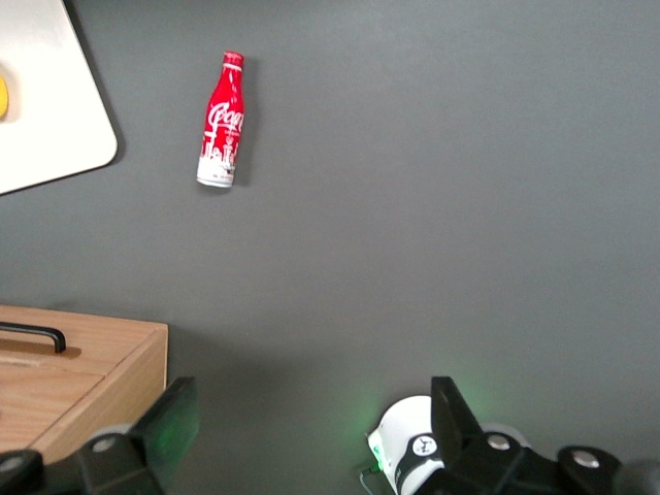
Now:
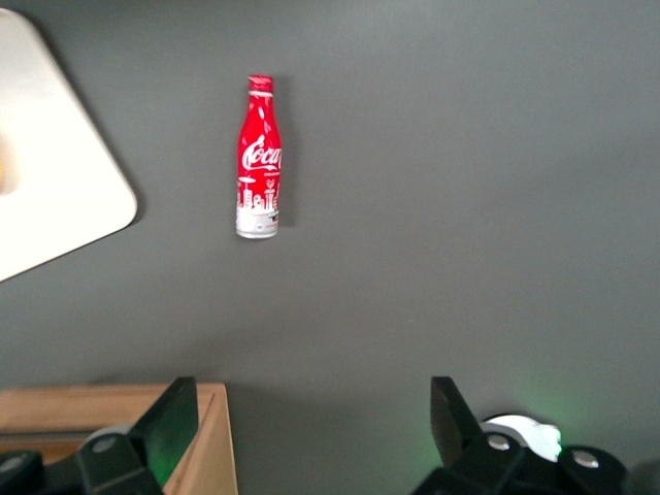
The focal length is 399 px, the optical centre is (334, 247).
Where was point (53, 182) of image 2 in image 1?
[50, 117]
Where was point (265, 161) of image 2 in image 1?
[227, 120]
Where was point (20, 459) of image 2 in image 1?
on the gripper
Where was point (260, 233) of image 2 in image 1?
[215, 181]
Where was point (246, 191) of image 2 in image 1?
[208, 143]
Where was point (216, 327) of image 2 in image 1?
[168, 268]
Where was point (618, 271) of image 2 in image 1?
[527, 267]
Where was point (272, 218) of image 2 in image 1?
[227, 171]
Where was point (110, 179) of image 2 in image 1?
[99, 123]
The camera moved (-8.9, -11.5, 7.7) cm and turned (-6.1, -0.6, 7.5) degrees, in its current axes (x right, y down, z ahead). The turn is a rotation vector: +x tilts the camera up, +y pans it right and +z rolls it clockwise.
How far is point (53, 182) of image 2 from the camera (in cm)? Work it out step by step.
In image 1: (50, 117)
Lens distortion: small
With the camera's turn undone = (50, 117) rotated by (6.1, 0.6, -7.5) degrees = (28, 109)
Disparity in y = 109 − 182 = -73 px
Pixels from centre = 109 − 247 = -138 px
Depth = (focal length × move down − pixels from centre × move ahead) ÷ disparity = (399 × (-11.5) − (-138) × 7.7) ÷ (-73) = (-4588.5 − (-1062.6)) ÷ (-73) = -3525.9 ÷ (-73) = 48.3 cm
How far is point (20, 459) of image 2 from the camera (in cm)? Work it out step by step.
In image 1: it moves with the camera, so can't triangulate
Depth by eye ≈ 9.6 cm
